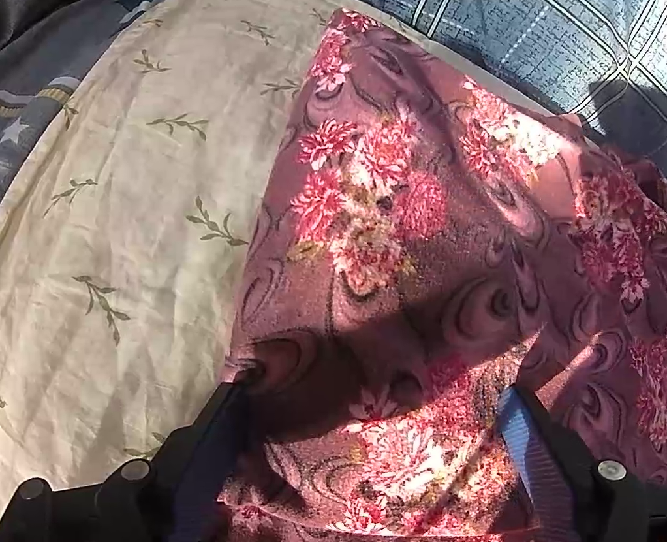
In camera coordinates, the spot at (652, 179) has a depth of 20.8 cm.
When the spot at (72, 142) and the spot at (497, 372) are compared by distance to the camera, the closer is the spot at (497, 372).
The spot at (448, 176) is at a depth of 12.7 cm.
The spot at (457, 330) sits 10.8 cm from the camera.
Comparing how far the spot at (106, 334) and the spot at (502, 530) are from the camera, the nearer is the spot at (502, 530).
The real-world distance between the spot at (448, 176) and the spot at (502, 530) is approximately 11.2 cm.
